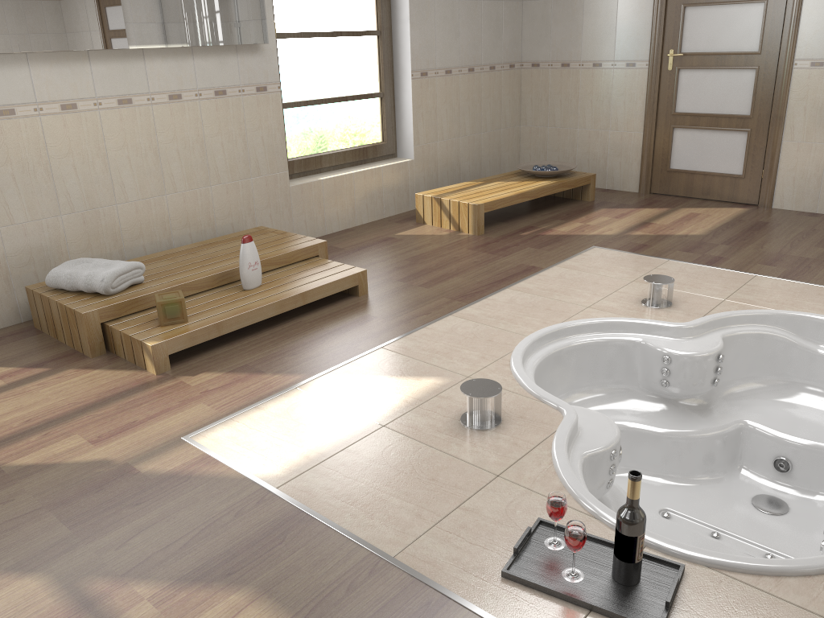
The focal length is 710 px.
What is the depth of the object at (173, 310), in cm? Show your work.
Edges: (168, 291), (174, 325)
Real size ~ 15.4 cm
Size in pixels = sqrt((174 - 168)**2 + (325 - 291)**2) = 35 px
Distance = focal length * real size / size in pixels = 710 * 15.4 / 35 = 312.4 cm
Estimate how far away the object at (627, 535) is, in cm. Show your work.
Edges: (636, 470), (626, 586)
Real size ~ 28.6 cm
Size in pixels = sqrt((636 - 626)**2 + (586 - 470)**2) = 116 px
Distance = focal length * real size / size in pixels = 710 * 28.6 / 116 = 175.1 cm
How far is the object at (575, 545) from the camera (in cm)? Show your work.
Edges: (576, 520), (572, 582)
Real size ~ 15.7 cm
Size in pixels = sqrt((576 - 572)**2 + (582 - 520)**2) = 62 px
Distance = focal length * real size / size in pixels = 710 * 15.7 / 62 = 179.8 cm
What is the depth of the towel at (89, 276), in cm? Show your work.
Edges: (48, 272), (143, 279)
Real size ~ 46.4 cm
Size in pixels = sqrt((143 - 48)**2 + (279 - 272)**2) = 95 px
Distance = focal length * real size / size in pixels = 710 * 46.4 / 95 = 346.8 cm
